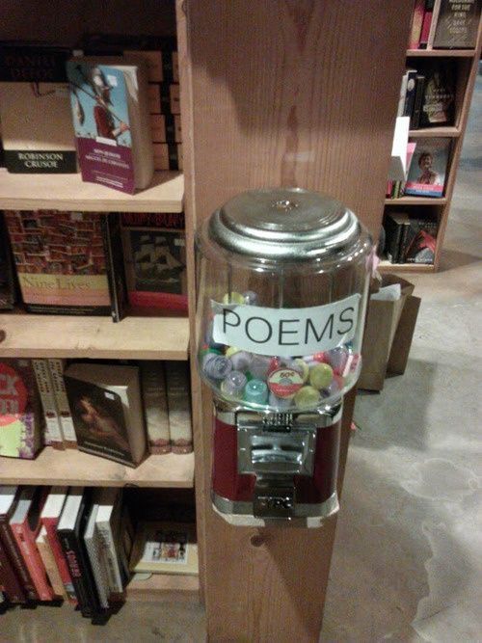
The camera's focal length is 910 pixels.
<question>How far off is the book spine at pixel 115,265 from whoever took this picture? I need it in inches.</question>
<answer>I'd estimate 55.8 inches.</answer>
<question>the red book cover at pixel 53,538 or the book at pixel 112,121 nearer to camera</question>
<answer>The book is closer to the camera.</answer>
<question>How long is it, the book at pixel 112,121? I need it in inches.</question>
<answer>My estimate is 7.5 inches.</answer>
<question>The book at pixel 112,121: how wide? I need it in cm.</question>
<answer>That'd be about 10.6 centimeters.</answer>
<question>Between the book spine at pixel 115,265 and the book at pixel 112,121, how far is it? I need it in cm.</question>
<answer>It's about 24.6 centimeters.</answer>
